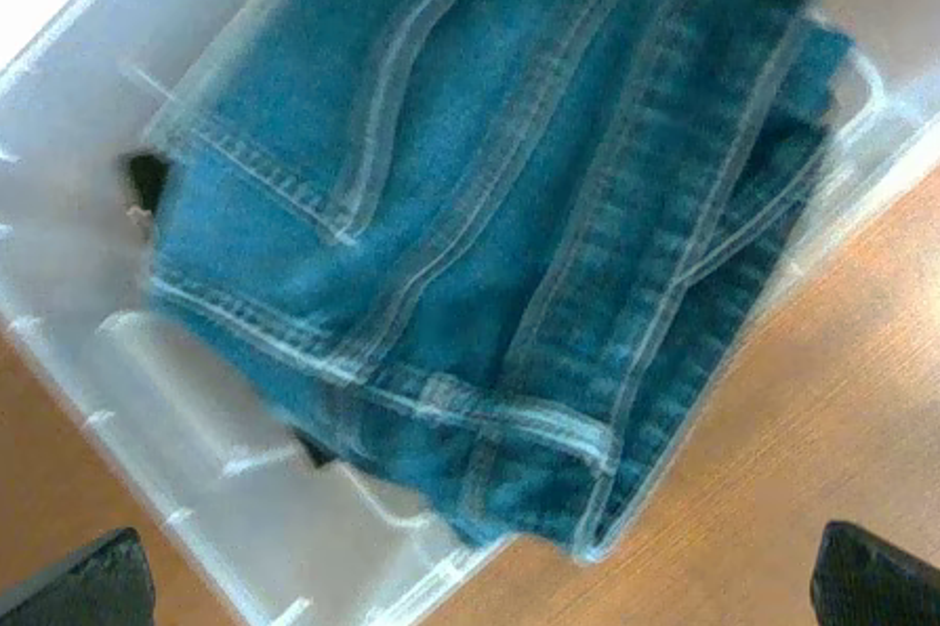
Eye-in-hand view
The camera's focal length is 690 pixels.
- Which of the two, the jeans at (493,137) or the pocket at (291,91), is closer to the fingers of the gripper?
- My pick is the jeans.
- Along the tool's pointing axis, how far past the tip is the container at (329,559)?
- 16.0 centimeters.
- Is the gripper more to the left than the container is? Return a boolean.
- False
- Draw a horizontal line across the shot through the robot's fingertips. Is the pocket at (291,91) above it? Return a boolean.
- True.
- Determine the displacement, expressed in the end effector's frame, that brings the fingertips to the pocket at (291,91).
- The gripper should go 7.4 centimeters left, 3.7 centimeters up and 19.9 centimeters forward.
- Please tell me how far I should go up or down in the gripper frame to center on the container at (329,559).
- Shift 16.2 centimeters down.
